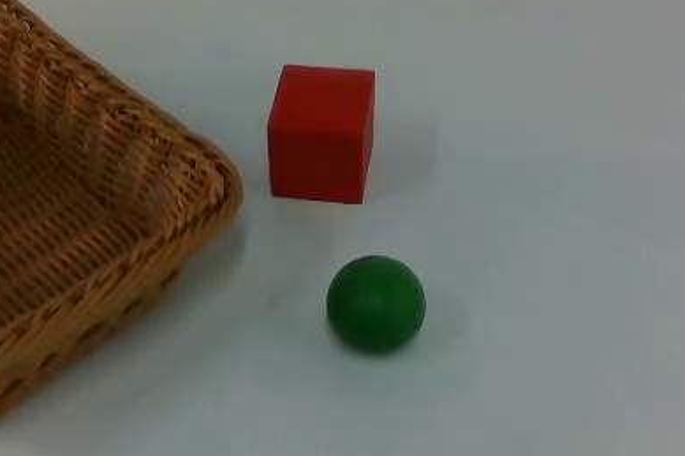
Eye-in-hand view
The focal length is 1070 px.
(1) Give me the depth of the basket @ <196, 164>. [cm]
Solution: 48.2 cm
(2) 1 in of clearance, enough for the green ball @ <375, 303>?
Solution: No
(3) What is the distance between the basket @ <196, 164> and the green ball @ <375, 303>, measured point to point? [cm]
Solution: 10.3 cm
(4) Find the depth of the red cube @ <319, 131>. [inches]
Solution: 20.1 in
